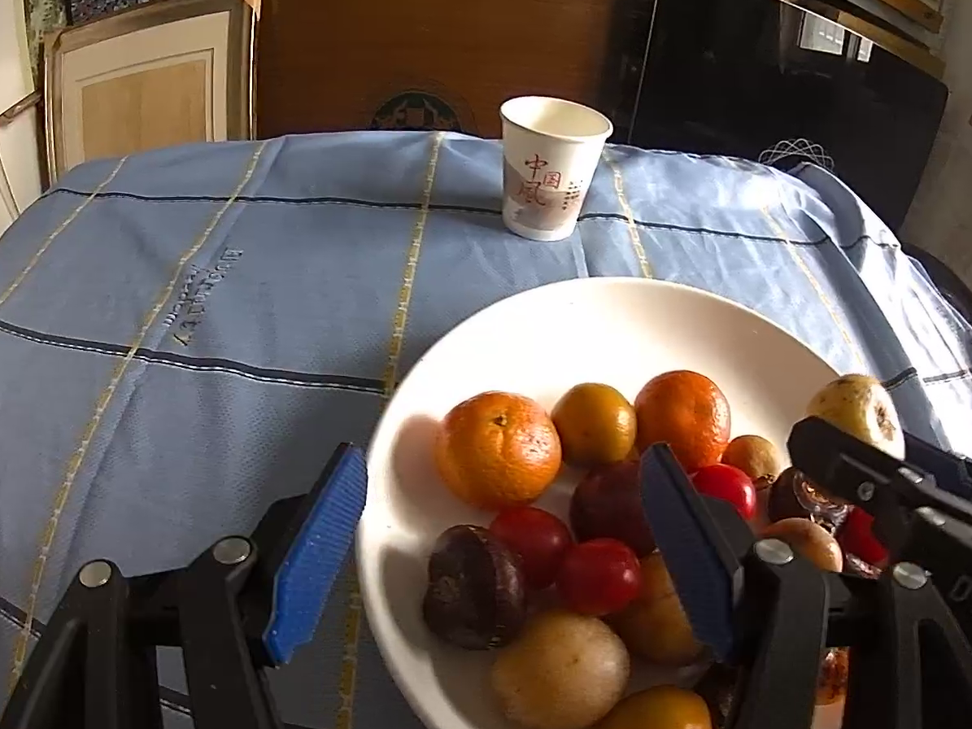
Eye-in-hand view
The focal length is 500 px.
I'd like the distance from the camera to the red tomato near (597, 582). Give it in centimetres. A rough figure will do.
14 centimetres
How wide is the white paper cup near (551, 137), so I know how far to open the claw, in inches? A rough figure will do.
2 inches
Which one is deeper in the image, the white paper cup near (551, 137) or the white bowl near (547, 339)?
The white paper cup
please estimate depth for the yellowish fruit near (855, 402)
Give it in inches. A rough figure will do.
5 inches
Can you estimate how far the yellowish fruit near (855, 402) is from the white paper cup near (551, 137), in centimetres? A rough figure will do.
22 centimetres
